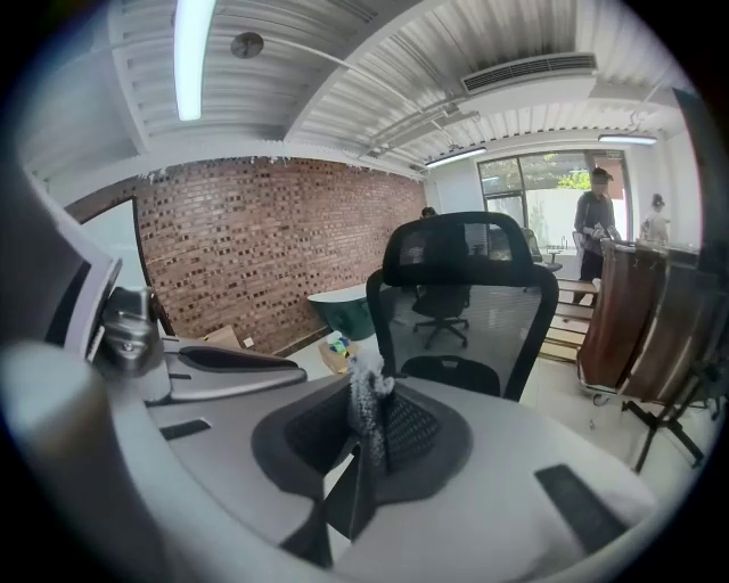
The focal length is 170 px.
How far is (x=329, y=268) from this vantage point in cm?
218.1

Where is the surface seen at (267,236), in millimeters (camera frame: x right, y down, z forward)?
(-1064, -584, 1616)

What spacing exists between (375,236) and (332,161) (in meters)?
1.291

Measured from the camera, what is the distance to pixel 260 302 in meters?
1.636

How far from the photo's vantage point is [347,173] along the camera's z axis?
2.204 m

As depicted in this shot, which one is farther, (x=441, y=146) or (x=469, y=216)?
(x=441, y=146)

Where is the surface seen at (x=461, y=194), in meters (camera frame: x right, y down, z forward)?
(1.990, -2.057, 3.064)

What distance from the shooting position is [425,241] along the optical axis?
36.5 centimetres

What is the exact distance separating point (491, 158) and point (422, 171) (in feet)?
5.023

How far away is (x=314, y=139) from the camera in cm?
177.8

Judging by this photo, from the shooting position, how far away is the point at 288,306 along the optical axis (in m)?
1.858

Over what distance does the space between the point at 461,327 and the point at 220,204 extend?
6.826ft

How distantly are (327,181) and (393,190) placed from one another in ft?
4.652

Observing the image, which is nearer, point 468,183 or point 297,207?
point 297,207

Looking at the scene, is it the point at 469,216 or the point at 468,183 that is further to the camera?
the point at 468,183

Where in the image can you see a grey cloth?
[368,399]

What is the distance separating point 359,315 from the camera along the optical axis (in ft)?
5.943

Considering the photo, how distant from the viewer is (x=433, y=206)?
3.562 metres
